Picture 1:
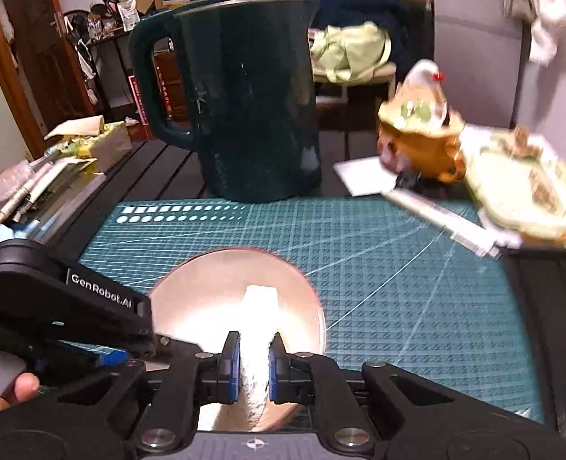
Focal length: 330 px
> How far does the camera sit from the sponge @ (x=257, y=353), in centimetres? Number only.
11.3
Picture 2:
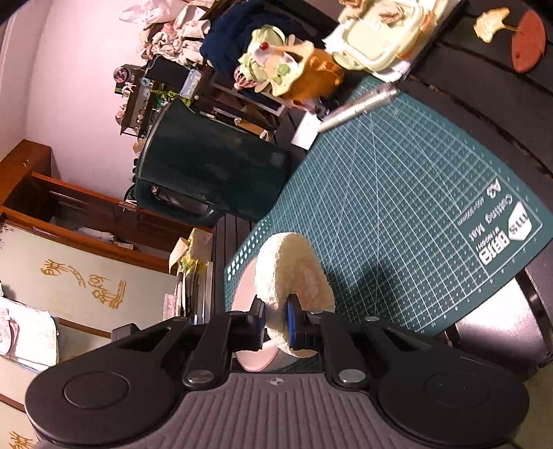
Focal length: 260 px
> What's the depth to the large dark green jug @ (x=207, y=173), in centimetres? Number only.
36.9
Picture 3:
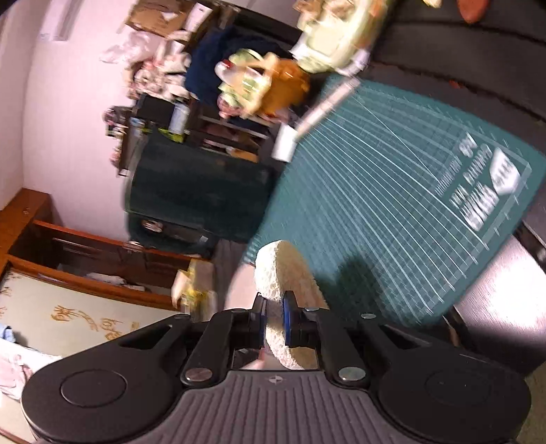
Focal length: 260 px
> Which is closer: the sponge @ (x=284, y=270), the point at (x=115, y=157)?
sponge @ (x=284, y=270)
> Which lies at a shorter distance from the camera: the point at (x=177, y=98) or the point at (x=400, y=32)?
point at (x=400, y=32)
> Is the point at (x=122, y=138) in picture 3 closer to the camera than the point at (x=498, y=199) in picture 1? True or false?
False
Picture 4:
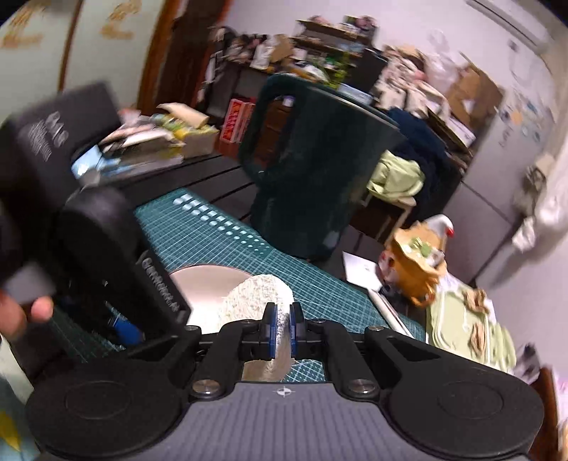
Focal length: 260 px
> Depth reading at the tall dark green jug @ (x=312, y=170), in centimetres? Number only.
32.7
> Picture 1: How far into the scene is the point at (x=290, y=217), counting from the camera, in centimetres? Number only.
35.6
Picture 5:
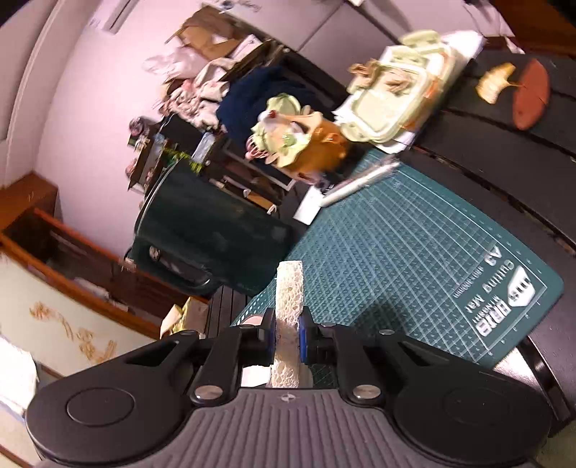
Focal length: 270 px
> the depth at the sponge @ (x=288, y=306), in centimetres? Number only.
12.6
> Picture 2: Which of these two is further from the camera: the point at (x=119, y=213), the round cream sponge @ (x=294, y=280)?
point at (x=119, y=213)
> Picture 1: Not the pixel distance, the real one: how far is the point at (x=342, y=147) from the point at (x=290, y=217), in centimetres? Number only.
18.2
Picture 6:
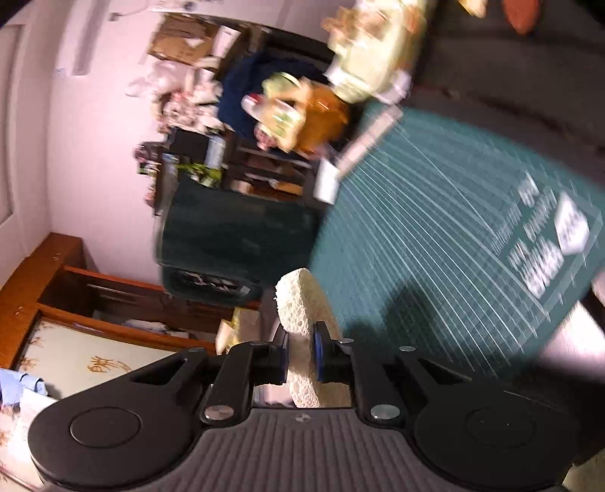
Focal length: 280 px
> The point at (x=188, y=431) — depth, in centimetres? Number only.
4.7
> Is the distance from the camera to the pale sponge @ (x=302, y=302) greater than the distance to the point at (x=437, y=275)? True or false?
False
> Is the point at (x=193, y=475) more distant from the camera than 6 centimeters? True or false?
False
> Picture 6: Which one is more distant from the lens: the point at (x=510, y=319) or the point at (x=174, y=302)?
point at (x=174, y=302)
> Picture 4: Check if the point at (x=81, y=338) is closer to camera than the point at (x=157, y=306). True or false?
False
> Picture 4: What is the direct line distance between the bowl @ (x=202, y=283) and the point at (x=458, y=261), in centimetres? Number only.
192.7
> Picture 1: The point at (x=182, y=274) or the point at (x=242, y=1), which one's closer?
point at (x=182, y=274)
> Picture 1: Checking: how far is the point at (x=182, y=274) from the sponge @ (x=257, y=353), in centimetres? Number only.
8.1
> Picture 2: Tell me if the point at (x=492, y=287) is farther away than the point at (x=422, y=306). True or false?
False
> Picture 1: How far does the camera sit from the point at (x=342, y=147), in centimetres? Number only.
47.7
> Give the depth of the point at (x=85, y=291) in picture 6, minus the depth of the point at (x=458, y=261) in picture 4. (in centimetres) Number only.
73.9
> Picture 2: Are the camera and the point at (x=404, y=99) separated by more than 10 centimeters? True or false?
True
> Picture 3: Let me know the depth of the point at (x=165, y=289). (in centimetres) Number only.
291.5
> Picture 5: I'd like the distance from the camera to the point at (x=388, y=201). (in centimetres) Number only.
25.9
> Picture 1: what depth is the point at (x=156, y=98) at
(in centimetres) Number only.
35.4
